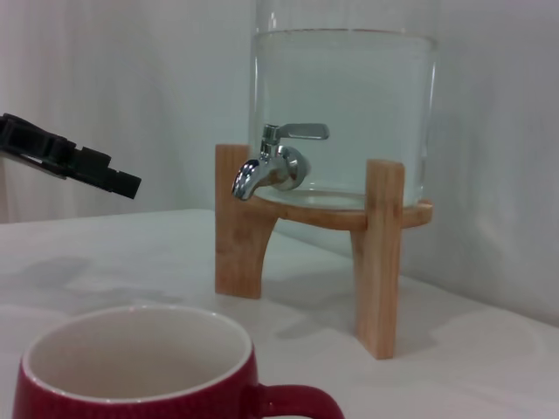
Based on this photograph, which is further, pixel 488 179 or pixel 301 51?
pixel 488 179

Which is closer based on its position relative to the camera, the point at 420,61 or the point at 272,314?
the point at 420,61

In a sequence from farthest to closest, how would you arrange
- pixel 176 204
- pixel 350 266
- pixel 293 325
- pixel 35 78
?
pixel 35 78
pixel 176 204
pixel 350 266
pixel 293 325

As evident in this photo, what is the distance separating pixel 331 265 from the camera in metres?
0.643

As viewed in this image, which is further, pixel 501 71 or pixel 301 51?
pixel 501 71

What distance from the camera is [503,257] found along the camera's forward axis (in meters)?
0.509

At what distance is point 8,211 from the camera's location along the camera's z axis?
1389 millimetres

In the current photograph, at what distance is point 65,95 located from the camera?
3.490ft

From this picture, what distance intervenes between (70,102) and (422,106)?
0.852 meters

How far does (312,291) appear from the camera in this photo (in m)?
0.554

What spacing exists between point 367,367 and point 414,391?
0.042 meters

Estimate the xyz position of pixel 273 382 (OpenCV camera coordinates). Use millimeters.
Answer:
(-8, 118, 367)

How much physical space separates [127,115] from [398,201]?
0.714m

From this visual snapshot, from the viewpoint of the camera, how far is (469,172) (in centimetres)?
52.2

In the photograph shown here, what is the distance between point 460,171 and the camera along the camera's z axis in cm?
52.8

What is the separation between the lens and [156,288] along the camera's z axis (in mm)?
544

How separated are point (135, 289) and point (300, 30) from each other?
12.12 inches

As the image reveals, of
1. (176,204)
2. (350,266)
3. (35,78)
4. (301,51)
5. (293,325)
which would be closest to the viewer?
(301,51)

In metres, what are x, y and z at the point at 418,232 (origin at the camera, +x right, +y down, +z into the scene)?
(0.144, 0.022, 0.577)

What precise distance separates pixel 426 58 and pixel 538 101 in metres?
0.137

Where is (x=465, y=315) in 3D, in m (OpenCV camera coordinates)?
(0.170, 0.098, 0.505)

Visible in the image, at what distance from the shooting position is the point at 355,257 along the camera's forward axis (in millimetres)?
419

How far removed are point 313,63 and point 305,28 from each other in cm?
2.4
